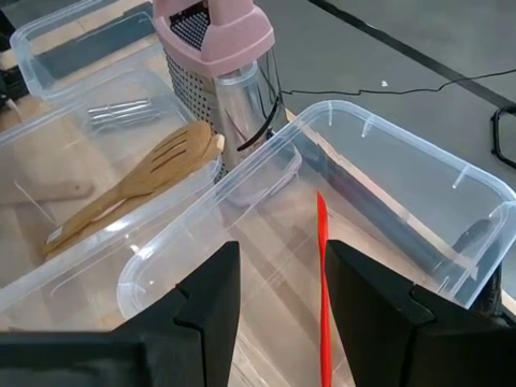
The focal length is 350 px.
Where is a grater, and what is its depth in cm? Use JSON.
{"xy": [216, 36], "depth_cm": 27.2}
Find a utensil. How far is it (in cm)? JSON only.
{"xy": [168, 162], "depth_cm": 31.0}
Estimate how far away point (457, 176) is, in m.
0.275
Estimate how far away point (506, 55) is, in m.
1.807
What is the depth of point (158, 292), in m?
0.262
